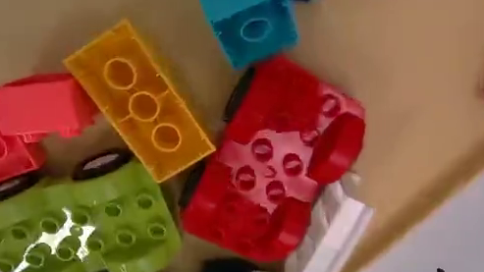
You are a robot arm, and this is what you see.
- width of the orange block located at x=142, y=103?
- 1.3 inches
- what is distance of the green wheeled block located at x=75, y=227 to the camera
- 7.3 inches
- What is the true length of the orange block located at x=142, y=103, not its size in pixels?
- 2.5 inches
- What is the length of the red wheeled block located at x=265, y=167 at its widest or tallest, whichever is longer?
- 3.7 inches
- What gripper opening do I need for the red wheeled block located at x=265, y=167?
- 2.1 inches
